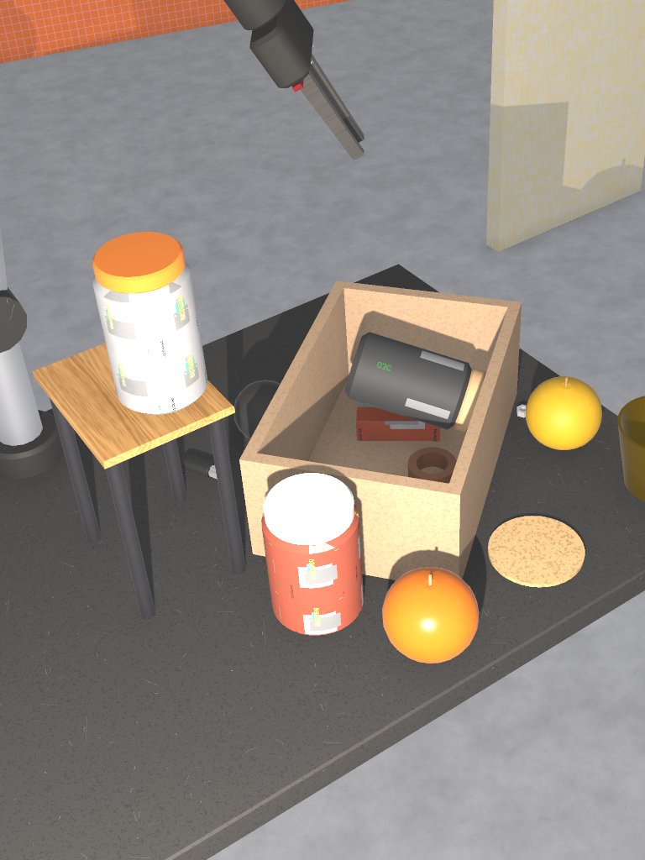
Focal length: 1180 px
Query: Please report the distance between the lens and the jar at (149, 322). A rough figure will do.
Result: Maybe 0.91m.
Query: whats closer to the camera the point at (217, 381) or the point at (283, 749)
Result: The point at (283, 749) is closest.
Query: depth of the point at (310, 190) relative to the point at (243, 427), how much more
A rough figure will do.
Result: Something like 1.87m.
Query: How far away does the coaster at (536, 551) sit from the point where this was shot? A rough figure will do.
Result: Its depth is about 1.10m.
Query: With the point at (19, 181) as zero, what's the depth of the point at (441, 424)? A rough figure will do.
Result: -2.05m, approximately.
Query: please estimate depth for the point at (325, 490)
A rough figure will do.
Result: Depth: 1.00m.
